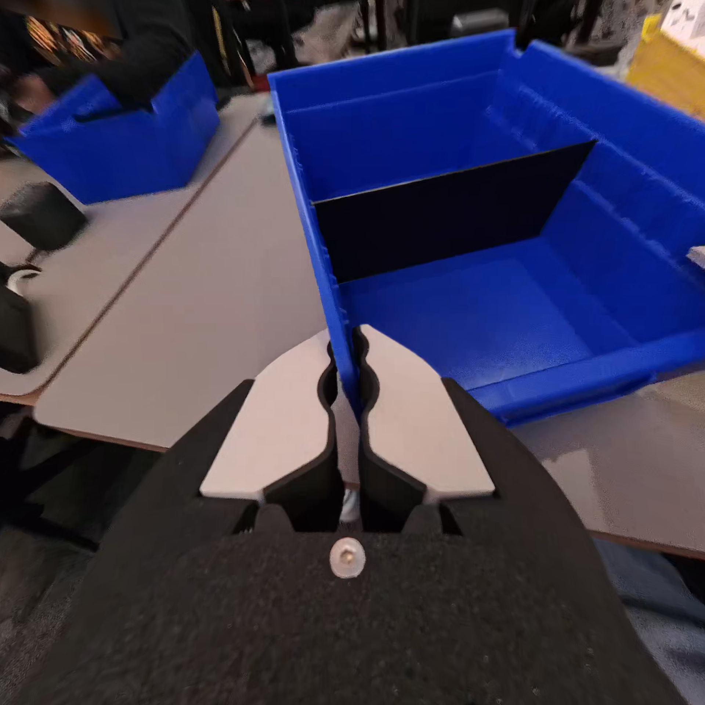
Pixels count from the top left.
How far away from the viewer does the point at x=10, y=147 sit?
approx. 0.601 m
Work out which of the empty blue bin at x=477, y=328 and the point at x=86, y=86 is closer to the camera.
the empty blue bin at x=477, y=328
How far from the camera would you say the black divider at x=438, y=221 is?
approx. 0.224 m
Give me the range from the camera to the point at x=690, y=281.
approx. 0.166 m
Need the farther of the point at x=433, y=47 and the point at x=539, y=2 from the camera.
the point at x=539, y=2
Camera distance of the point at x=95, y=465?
approx. 0.957 m
